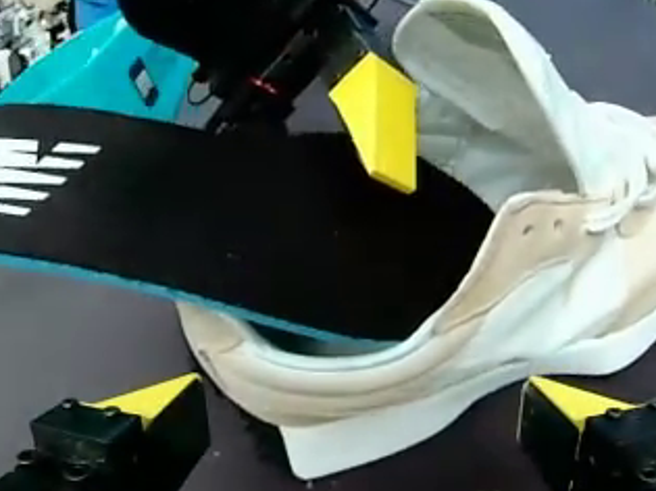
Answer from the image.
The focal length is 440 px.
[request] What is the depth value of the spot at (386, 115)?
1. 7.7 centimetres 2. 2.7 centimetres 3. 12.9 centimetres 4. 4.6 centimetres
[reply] 3
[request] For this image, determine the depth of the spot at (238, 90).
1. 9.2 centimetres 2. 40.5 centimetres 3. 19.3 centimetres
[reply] 3
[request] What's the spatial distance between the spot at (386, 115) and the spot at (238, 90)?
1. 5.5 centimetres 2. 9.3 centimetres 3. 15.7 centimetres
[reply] 2
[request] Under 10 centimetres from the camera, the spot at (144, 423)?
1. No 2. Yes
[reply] 2
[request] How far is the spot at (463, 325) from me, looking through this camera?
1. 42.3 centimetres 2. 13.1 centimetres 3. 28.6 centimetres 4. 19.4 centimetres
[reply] 2
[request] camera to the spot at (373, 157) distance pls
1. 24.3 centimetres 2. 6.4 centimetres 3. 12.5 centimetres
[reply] 3
